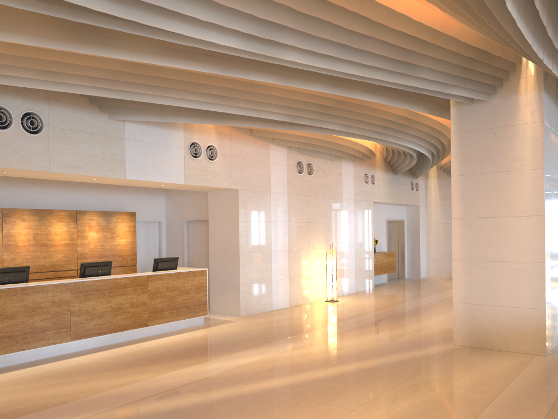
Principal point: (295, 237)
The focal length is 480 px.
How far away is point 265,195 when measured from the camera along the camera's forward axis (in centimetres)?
1047

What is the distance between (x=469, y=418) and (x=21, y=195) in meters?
8.42

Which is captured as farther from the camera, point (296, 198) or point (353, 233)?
point (353, 233)

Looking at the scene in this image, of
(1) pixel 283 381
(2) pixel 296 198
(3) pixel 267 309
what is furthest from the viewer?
(2) pixel 296 198

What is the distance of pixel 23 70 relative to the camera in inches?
225

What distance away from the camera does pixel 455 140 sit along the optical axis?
7.12m

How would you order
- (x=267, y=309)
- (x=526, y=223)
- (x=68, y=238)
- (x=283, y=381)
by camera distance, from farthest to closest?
1. (x=267, y=309)
2. (x=68, y=238)
3. (x=526, y=223)
4. (x=283, y=381)

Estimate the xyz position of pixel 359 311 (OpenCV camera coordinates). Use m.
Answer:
(1.36, 1.58, 10.27)

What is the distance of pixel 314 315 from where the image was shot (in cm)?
995

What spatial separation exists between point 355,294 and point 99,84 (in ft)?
28.7

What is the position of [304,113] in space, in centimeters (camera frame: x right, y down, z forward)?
(15, -201, 788)

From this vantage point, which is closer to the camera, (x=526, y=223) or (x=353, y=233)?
(x=526, y=223)

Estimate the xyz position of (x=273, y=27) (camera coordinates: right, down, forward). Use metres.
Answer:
(-0.22, -2.05, 4.73)

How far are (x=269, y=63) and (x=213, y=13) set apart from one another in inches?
56.0

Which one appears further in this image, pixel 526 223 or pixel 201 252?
pixel 201 252

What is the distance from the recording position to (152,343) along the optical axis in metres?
7.57

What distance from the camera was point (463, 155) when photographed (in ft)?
23.1

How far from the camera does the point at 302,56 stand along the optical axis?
515cm

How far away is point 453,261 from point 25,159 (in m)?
6.19

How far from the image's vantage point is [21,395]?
517 centimetres

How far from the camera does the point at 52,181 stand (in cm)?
940

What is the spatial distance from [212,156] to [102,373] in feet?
15.8

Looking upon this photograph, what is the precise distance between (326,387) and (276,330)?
3233 millimetres
